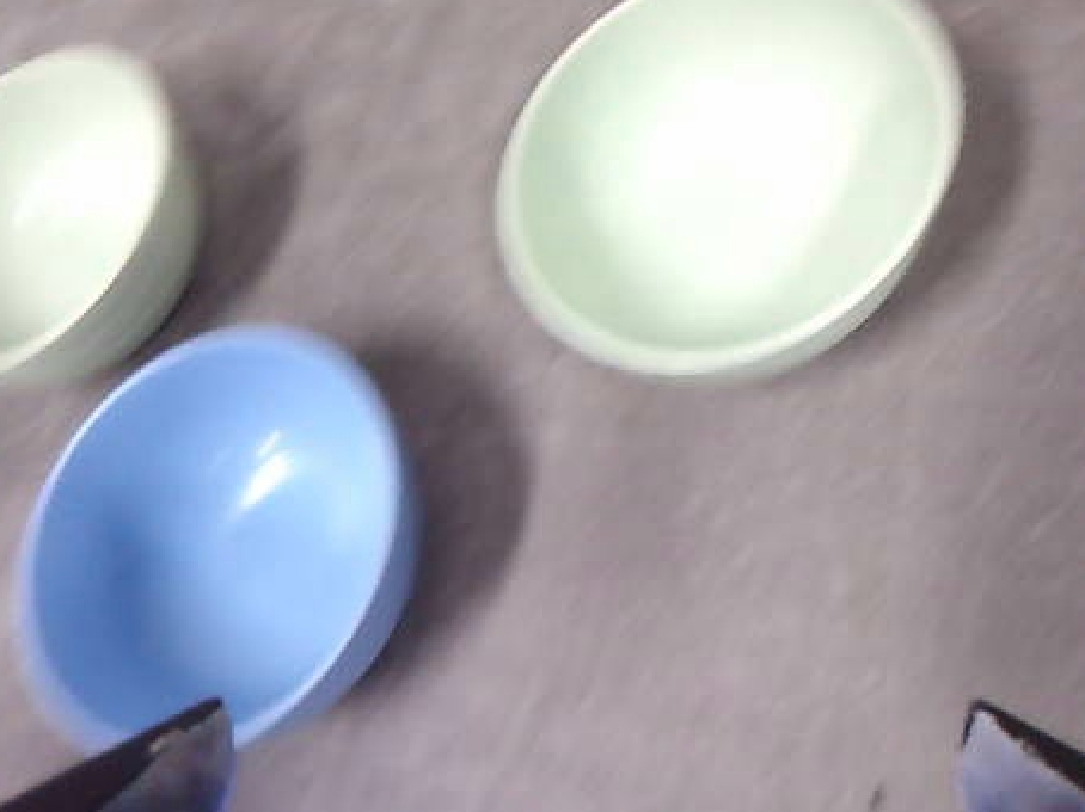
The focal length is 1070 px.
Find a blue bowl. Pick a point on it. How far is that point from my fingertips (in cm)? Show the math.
Where the fingertips would meet: pixel (598, 727), depth ≈ 13.4 cm
Blue bowl: pixel (221, 536), depth ≈ 40.1 cm
Forward = object depth - fingertip depth = 40.1 - 13.4 = 26.7 cm
Right of the fingertips ≈ -14.0 cm
Down from the fingertips ≈ -2.0 cm
Distance = sqrt(forward^2 + right^2 + down^2) = sqrt(26.7^2 + (-14.0)^2 + (-2.0)^2) = 30.2 cm
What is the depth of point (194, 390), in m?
0.38
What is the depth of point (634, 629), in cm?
34.3
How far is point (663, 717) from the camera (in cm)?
33.2
